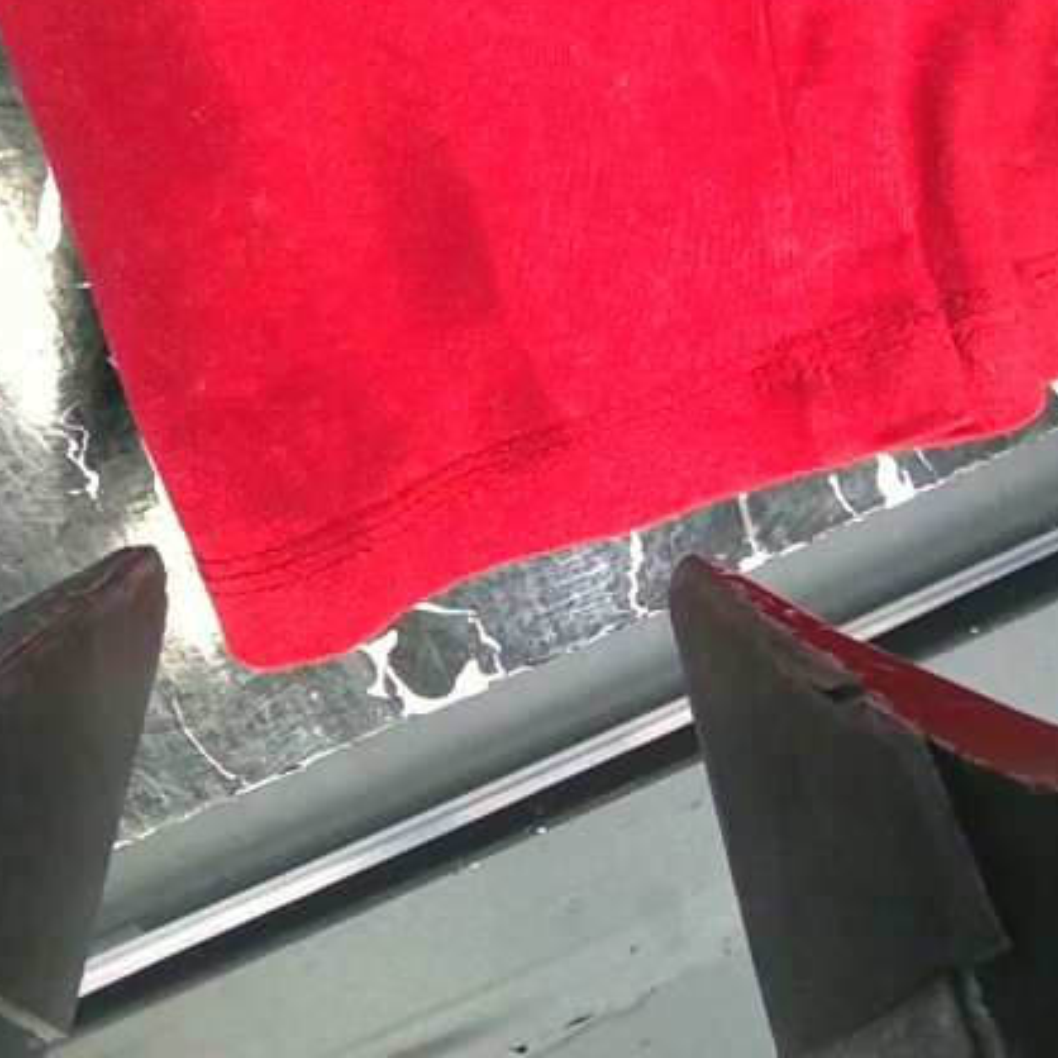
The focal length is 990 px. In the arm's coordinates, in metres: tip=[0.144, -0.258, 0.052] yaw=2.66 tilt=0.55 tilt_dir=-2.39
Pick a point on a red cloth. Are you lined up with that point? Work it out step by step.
Red cloth: pixel (537, 198)
Spot straight below the gripper: (385, 504)
Error right in the image ≈ 0.027 m
Error up in the image ≈ 0.054 m
Image right, in the arm's axes = (cos(yaw), sin(yaw)) = (cos(2.66), sin(2.66)) = (-0.886, 0.463)
Image up, in the arm's axes = (-sin(yaw), cos(yaw)) = (-0.463, -0.886)
Move = error right × image right + error up × image up = 0.027 × (-0.886, 0.463) + 0.054 × (-0.463, -0.886) = (-0.049, -0.035) m
Goal = tip + move = (0.144, -0.258) + (-0.049, -0.035) = (0.095, -0.293) m
Distance to move = √((-0.049)² + (-0.035)²) = 0.060 m
Lined up (within 0.02 m)? 0.060 ≥ 0.02, so no
